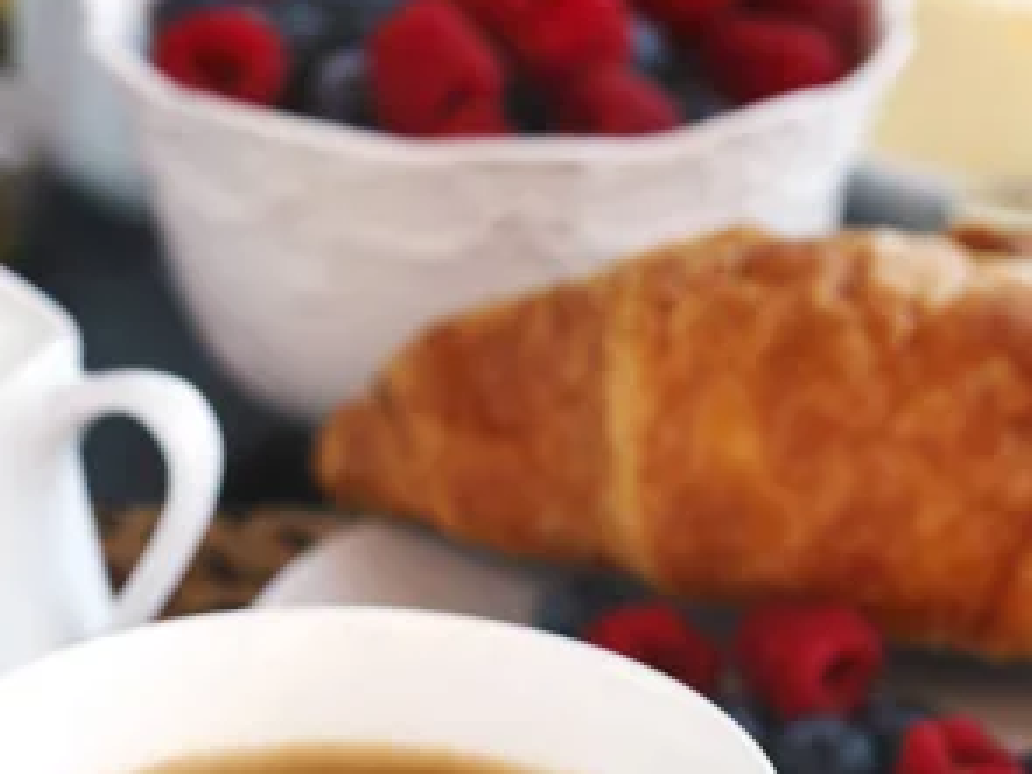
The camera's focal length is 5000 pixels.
How far is the raspberry at [809, 656] from where the picture was taken? -> 70.5 centimetres.
Distance between the white bowl of berries at [470, 96] and the raspberry at [809, 656] please -> 11.9 centimetres.
How do the spot at [655, 719] and the white bowl of berries compare, which is closer to the camera? -> The spot at [655, 719].
Given the spot at [159, 337] and the spot at [155, 670], return the one farther from the camera. -> The spot at [159, 337].
I'd like the distance from the camera to the spot at [610, 82]. -> 77.2 centimetres.
How far apart are the spot at [155, 670] and the spot at [655, 719] in real space, point to point? -> 6.2 centimetres.
Please give distance of the spot at [610, 82] from the spot at [159, 337]. -> 13.3 centimetres.
